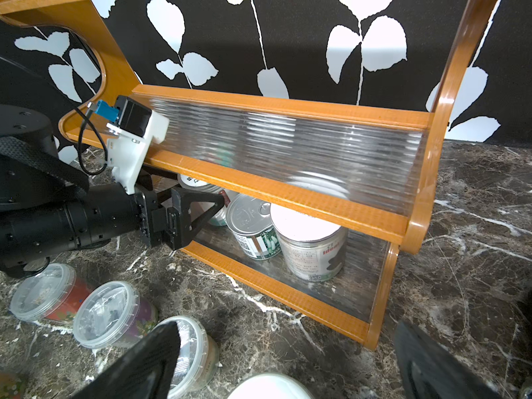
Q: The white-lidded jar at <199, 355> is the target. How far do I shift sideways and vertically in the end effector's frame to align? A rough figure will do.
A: Left: 85 mm, down: 134 mm.
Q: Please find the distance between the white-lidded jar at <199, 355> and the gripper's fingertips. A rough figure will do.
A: 174 mm.
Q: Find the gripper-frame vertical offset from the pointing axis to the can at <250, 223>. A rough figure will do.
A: Down: 59 mm.
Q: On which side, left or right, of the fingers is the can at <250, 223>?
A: Left.
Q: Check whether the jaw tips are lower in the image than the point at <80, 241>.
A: Yes.
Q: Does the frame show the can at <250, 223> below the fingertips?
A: No.
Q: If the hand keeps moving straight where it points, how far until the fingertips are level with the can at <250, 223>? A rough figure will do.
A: 182 mm.
